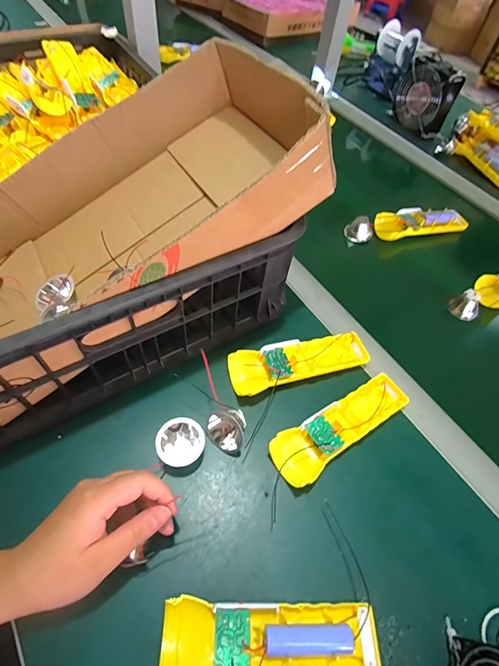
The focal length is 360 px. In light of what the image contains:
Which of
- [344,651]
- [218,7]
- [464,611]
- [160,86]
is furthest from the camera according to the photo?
[218,7]

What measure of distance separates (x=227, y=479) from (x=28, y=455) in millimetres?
193

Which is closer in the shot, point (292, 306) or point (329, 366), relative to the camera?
point (329, 366)

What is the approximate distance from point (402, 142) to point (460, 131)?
0.125 m

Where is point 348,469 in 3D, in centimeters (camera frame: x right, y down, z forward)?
(10.2, 14.0, 36.6)

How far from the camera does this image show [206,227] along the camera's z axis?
0.967ft

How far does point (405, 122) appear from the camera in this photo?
0.790 metres

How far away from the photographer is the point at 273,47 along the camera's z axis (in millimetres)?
998

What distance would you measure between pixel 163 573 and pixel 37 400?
195 millimetres

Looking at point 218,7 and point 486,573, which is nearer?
point 486,573

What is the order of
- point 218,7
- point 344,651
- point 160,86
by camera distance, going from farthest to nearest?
1. point 218,7
2. point 160,86
3. point 344,651

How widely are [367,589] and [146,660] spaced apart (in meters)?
0.184

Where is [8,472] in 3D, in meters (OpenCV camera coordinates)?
(-0.226, 0.131, 0.335)

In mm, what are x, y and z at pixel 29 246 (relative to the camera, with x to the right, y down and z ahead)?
(-268, -106, 435)

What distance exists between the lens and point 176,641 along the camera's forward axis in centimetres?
27.3

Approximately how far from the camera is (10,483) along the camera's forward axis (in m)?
0.334

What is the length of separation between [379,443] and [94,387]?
1.016 ft

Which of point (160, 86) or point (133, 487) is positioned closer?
point (133, 487)

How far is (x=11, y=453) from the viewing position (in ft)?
1.109

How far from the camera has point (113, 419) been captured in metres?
0.376

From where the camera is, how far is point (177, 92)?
1.324ft

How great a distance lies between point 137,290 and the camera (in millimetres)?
298

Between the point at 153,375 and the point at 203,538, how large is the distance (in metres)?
0.170
